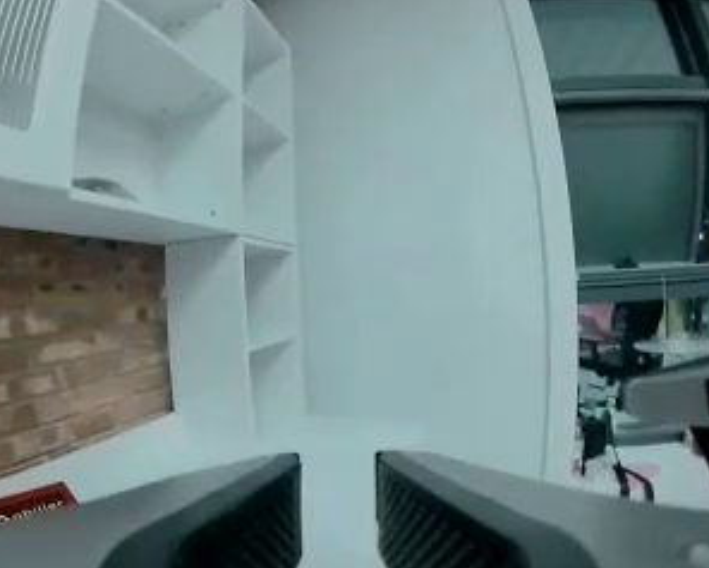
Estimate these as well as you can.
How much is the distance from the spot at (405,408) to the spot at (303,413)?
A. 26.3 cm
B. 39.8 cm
B
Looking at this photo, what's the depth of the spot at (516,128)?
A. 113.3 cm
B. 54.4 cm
A
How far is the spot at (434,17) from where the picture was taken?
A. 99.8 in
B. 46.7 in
B
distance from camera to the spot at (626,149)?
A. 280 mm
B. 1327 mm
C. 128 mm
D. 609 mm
B
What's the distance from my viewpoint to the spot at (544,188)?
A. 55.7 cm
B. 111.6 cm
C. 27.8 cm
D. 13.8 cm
B
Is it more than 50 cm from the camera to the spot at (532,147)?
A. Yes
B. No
A
